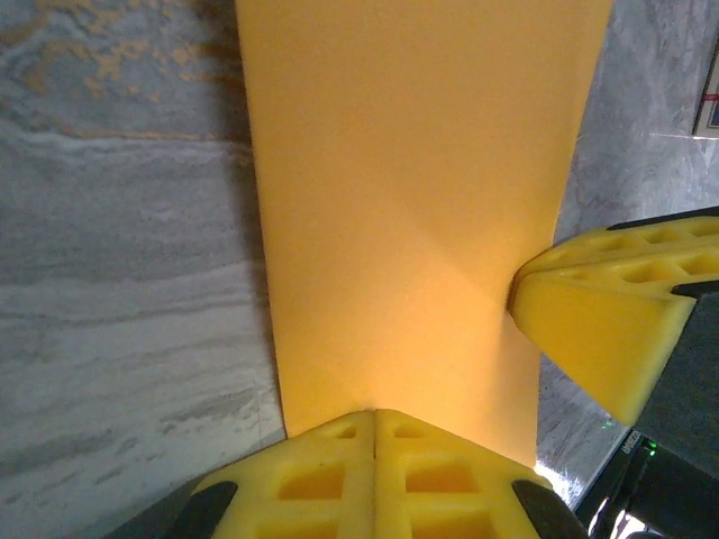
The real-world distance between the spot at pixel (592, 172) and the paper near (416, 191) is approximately 9.0 centimetres.
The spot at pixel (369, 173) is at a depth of 7.2 centimetres.
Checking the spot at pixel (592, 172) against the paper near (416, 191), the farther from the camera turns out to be the spot at pixel (592, 172).
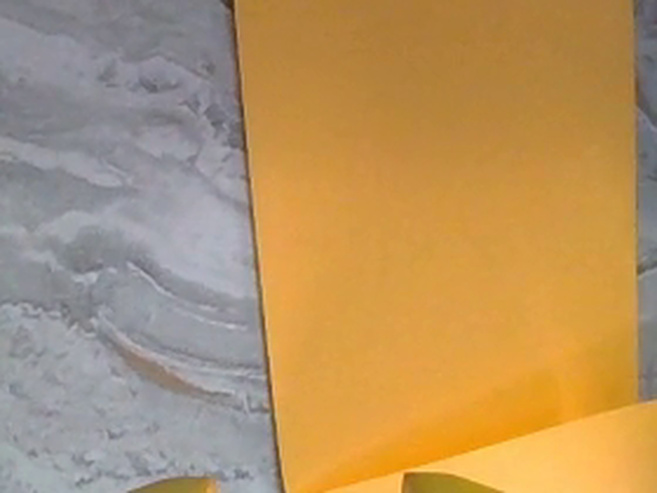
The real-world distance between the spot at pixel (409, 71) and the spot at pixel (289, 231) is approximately 3.8 centimetres.
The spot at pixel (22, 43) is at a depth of 12.1 centimetres.
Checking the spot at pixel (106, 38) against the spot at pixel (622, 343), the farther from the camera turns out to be the spot at pixel (622, 343).
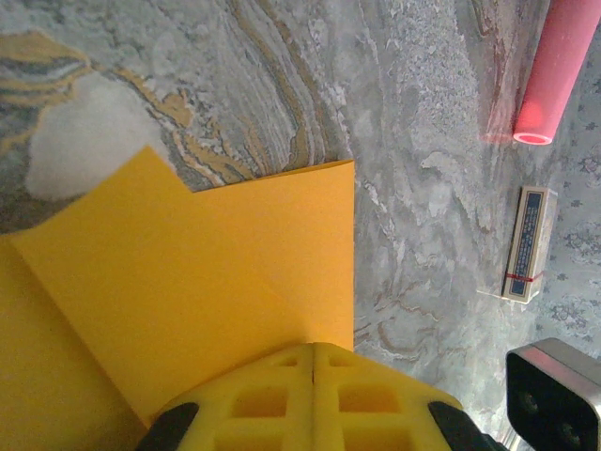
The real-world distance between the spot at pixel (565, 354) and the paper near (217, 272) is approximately 15.1 centimetres.
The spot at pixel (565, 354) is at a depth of 14.7 centimetres.
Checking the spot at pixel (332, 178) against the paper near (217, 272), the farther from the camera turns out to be the spot at pixel (332, 178).
